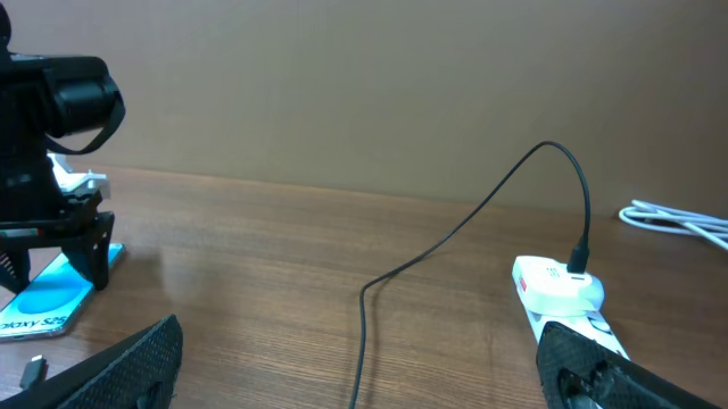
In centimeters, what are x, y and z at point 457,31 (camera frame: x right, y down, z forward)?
(13.6, -24.1, 51.4)

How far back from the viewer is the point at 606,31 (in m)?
0.483

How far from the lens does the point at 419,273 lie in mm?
434

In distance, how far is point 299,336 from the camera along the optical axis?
337mm

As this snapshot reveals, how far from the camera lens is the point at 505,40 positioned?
0.509 meters

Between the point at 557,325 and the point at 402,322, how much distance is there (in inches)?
11.26

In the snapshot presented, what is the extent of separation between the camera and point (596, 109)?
1.731 ft

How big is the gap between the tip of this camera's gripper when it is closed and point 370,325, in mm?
272

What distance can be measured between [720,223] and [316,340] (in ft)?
1.990

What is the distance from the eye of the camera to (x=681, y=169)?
54.4 cm

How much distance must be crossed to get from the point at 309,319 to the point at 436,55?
0.404m

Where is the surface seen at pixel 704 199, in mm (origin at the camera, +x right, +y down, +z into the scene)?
(524, -6, 556)

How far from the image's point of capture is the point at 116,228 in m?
0.497

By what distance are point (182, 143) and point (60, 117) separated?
363mm

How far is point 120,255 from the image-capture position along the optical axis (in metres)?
0.440

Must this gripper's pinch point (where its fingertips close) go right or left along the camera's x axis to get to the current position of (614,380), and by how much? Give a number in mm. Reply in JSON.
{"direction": "right", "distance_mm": 47}

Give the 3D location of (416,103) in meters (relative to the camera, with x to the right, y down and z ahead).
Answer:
(0.087, -0.154, 0.568)

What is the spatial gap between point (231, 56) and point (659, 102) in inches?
24.94

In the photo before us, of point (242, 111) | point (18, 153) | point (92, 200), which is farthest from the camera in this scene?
point (242, 111)

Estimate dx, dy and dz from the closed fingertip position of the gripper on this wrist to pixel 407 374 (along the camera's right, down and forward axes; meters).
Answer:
(0.039, 0.107, 0.210)

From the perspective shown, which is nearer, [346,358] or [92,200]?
[346,358]

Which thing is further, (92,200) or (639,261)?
(639,261)

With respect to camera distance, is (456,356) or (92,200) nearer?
(456,356)

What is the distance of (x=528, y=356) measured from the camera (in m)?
0.327

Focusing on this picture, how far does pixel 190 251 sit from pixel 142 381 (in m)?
0.411

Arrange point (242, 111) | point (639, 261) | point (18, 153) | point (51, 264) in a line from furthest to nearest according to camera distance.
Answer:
point (242, 111), point (639, 261), point (51, 264), point (18, 153)

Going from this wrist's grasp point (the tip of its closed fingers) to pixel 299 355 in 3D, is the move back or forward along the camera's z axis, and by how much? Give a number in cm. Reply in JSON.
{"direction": "forward", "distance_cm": 22.3}
